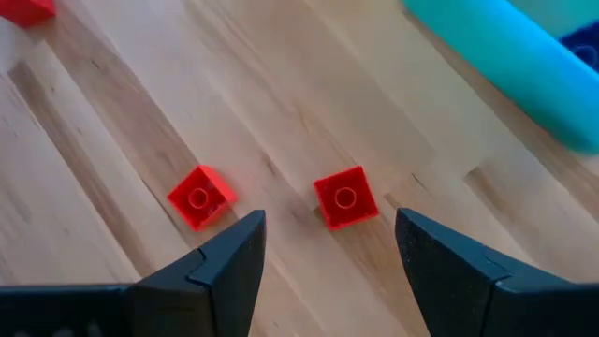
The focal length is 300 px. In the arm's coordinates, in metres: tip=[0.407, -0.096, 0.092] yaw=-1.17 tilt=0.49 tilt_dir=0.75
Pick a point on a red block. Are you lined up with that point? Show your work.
Red block: pixel (348, 205)
Where the gripper would land: (346, 212)
Gap right in the image ≈ 0.002 m
Gap up in the image ≈ 0.004 m
Image right, in the arm's axes = (cos(yaw), sin(yaw)) = (cos(-1.17), sin(-1.17)) = (0.390, -0.921)
Image up, in the arm's axes = (-sin(yaw), cos(yaw)) = (0.921, 0.390)
Move = gap right × image right + gap up × image up = 0.002 × (0.390, -0.921) + 0.004 × (0.921, 0.390) = (0.004, 0.000) m
Target = tip + move = (0.407, -0.096) + (0.004, 0.000) = (0.411, -0.096) m
Distance to move = √(0.004² + 0.000²) = 0.004 m
Lined up (within 0.02 m)? 0.004 < 0.02, so yes
